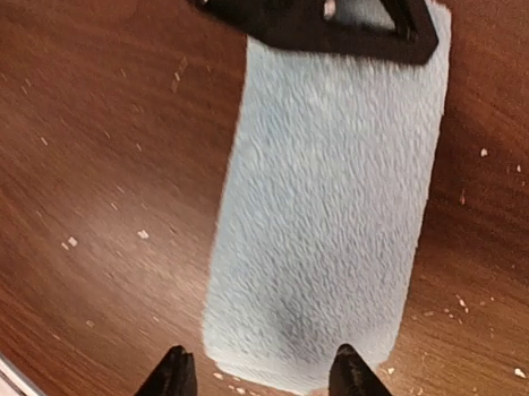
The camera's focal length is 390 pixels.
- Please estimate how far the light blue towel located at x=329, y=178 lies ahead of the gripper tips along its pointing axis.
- Approx. 0.076 meters.
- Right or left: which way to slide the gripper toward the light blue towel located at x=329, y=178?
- Right.
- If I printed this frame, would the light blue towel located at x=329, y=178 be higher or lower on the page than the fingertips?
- Higher.
